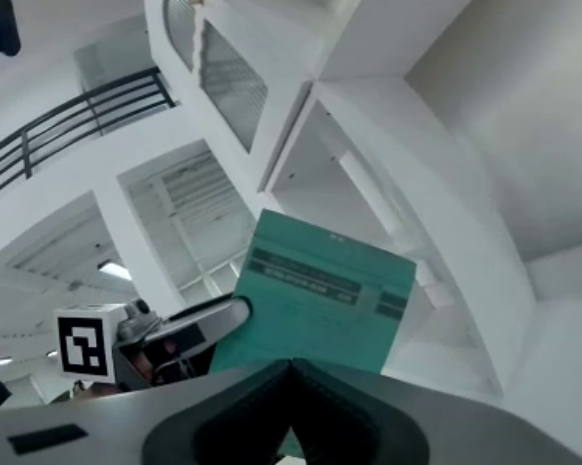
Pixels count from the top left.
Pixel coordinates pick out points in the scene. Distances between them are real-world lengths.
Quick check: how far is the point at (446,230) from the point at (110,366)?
38.0 cm
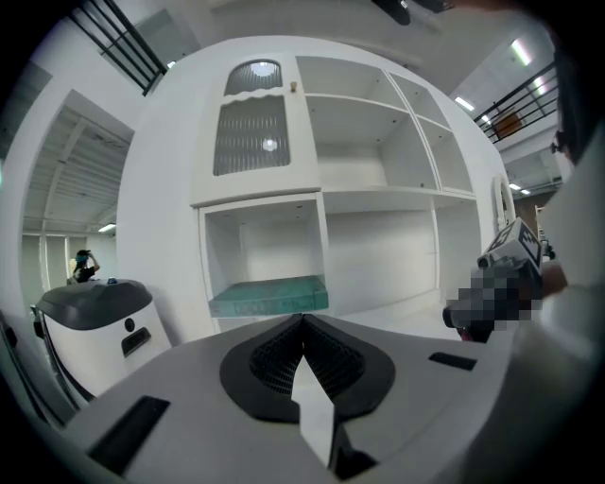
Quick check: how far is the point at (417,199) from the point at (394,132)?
30.7 cm
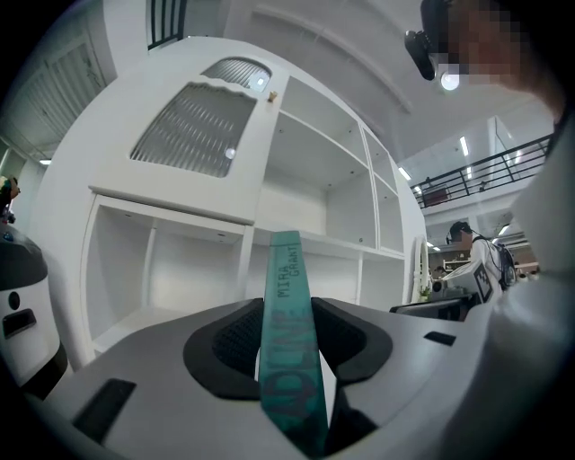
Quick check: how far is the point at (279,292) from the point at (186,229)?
22.7 cm
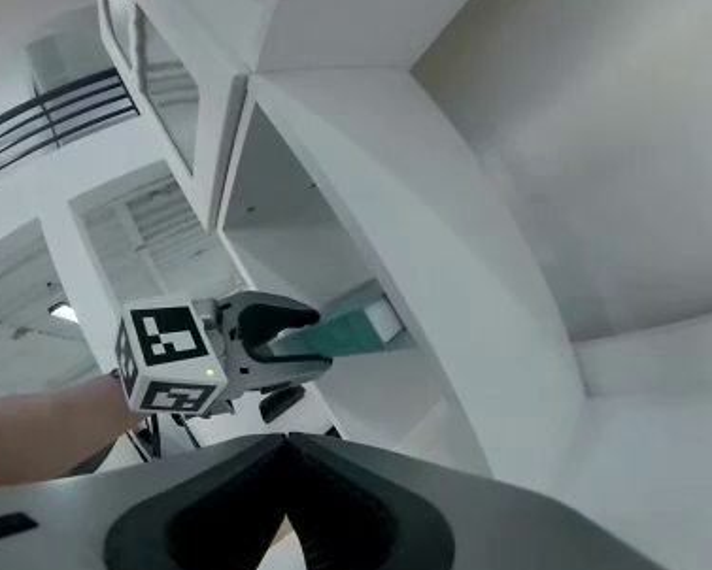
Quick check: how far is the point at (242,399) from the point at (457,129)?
83.3 cm
